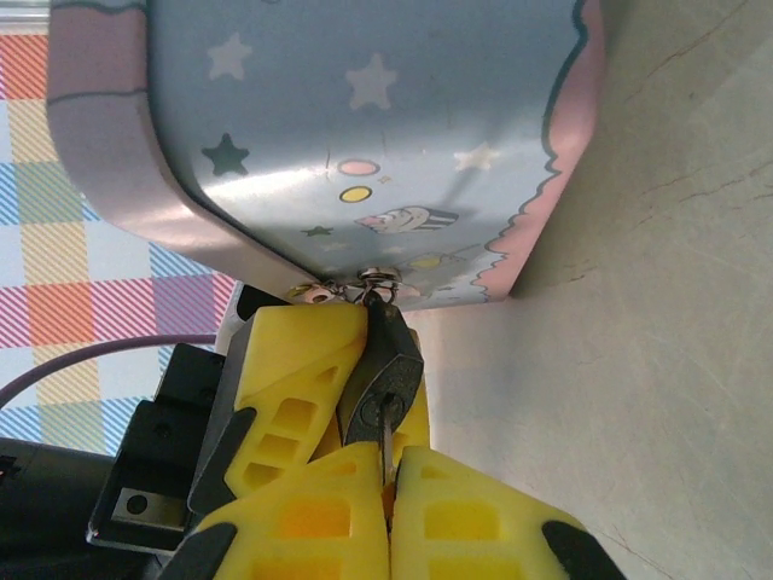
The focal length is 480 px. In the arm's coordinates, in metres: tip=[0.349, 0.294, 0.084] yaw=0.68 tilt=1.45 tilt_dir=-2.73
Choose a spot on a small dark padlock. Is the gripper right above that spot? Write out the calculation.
Small dark padlock: at (382, 375)
Spot straight below the gripper: (718, 444)
Error right in the picture: about -0.022 m
Error up in the picture: about 0.011 m
Picture right, in the arm's axes = (cos(yaw), sin(yaw)) = (cos(0.68), sin(0.68)) = (0.778, 0.629)
Picture up, in the arm's axes = (-sin(yaw), cos(yaw)) = (-0.629, 0.778)
Move = error right * picture right + error up * picture up = -0.022 * (0.778, 0.629) + 0.011 * (-0.629, 0.778) = (-0.024, -0.005) m
New position = tip + move = (0.349, 0.294) + (-0.024, -0.005) = (0.325, 0.289) m
Length of the move = sqrt((-0.024)^2 + (-0.005)^2) = 0.025 m
Lined up (within 0.02 m)? 0.025 >= 0.02, so no
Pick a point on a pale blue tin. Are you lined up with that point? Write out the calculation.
Pale blue tin: at (362, 121)
Spot straight below the gripper: (718, 444)
Error right in the picture: about 0.013 m (measured parallel to the ground, though from here the point appears left of the landing spot)
Error up in the picture: about 0.063 m
Picture right, in the arm's axes = (cos(yaw), sin(yaw)) = (cos(0.68), sin(0.68)) = (0.778, 0.629)
Picture up, in the arm's axes = (-sin(yaw), cos(yaw)) = (-0.629, 0.778)
Move = error right * picture right + error up * picture up = 0.013 * (0.778, 0.629) + 0.063 * (-0.629, 0.778) = (-0.030, 0.057) m
New position = tip + move = (0.349, 0.294) + (-0.030, 0.057) = (0.319, 0.351) m
Length of the move = sqrt((-0.030)^2 + 0.057^2) = 0.064 m
Lined up (within 0.02 m)? 0.064 >= 0.02, so no
